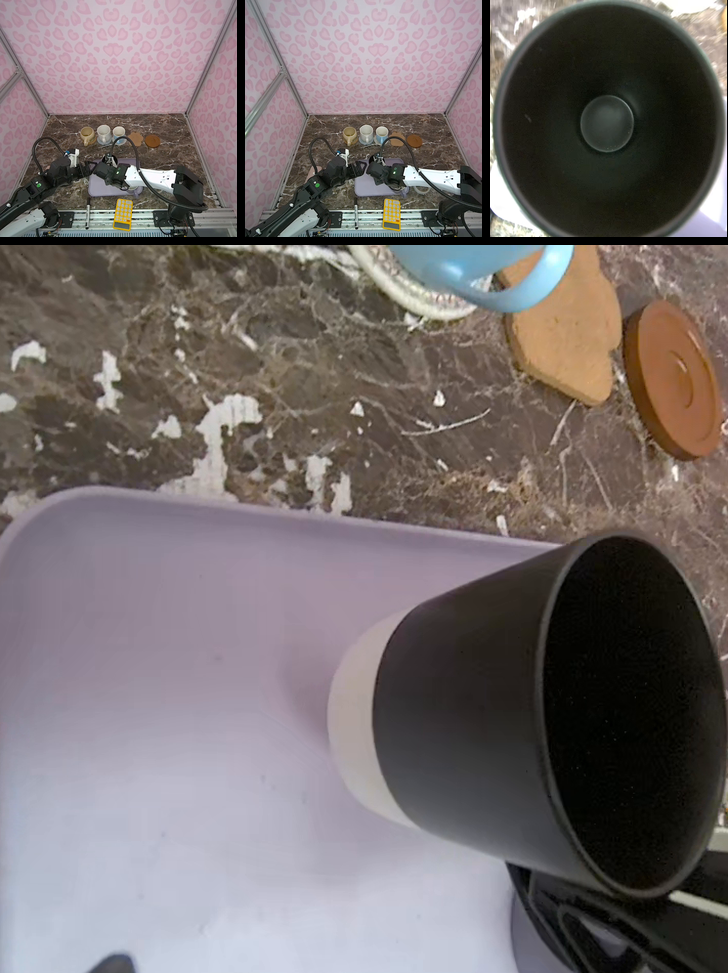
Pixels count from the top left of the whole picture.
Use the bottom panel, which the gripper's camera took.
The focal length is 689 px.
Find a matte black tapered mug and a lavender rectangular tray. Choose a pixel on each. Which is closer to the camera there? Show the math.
Matte black tapered mug: pixel (464, 722), depth ≈ 17.0 cm
Lavender rectangular tray: pixel (164, 647), depth ≈ 23.7 cm
Compare the depths: 17.0 < 23.7
Closer: matte black tapered mug
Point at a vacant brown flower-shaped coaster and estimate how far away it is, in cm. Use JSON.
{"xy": [570, 330], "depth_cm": 42.3}
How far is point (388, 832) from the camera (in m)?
0.283
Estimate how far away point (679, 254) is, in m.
0.557
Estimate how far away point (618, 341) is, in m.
0.458
